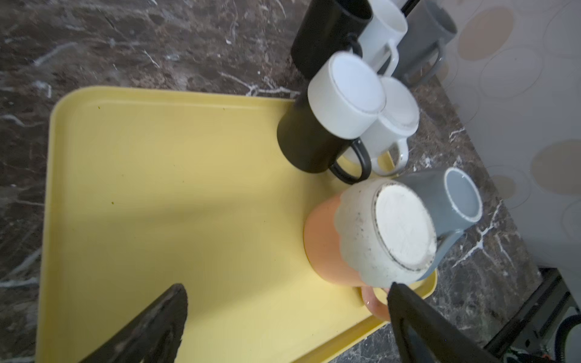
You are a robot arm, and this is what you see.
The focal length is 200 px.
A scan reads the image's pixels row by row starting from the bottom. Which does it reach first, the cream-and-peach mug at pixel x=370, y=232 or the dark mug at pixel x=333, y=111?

The cream-and-peach mug

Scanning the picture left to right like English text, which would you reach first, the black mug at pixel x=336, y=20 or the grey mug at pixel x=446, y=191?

The black mug

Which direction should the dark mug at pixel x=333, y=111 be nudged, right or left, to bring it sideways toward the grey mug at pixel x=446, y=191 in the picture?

Right

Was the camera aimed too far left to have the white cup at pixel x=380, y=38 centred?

Yes

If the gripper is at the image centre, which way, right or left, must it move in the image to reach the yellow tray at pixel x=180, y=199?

Left

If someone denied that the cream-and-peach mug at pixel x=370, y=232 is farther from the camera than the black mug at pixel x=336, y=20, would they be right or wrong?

Right

